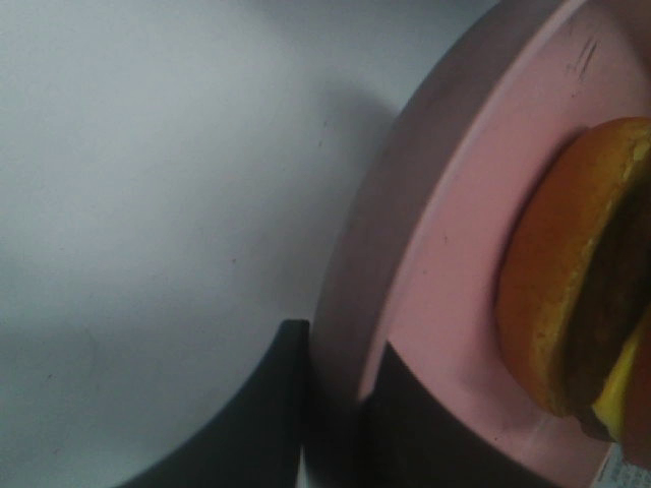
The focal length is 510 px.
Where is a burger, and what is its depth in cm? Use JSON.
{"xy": [569, 276], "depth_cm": 12.9}
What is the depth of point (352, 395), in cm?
8.4
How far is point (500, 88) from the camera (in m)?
0.076
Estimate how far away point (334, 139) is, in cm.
25.1
